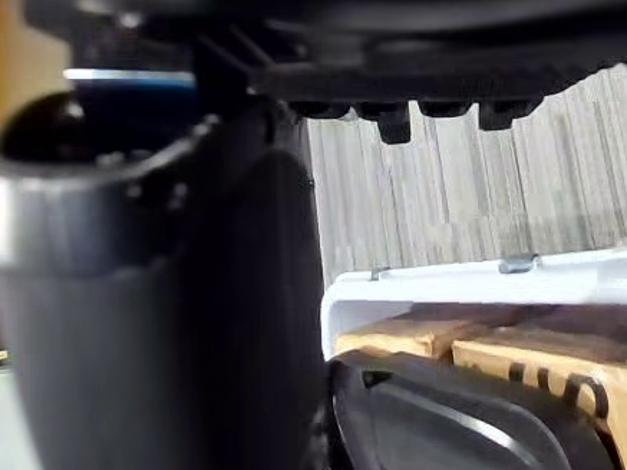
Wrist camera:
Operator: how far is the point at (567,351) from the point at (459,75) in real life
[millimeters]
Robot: Around 222 mm.
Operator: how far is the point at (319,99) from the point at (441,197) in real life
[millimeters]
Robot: Around 1017 mm.
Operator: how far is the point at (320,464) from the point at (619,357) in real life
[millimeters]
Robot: Around 204 mm.
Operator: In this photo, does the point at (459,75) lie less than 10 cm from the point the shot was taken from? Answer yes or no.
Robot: Yes
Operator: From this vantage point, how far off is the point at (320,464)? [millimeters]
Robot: 80 mm.
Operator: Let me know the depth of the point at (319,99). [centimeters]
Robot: Maybe 7.1 cm.
